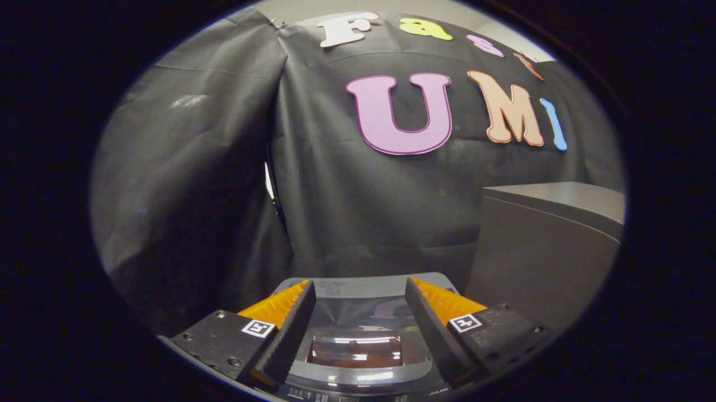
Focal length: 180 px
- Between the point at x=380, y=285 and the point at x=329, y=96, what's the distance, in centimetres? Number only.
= 57.4
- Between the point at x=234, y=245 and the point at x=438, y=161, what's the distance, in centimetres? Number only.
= 55.0
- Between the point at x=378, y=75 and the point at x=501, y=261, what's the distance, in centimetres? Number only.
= 59.3
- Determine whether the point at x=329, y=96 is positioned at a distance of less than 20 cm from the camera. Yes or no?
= No
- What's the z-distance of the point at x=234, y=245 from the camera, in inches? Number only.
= 12.2
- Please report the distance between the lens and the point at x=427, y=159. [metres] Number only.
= 0.459
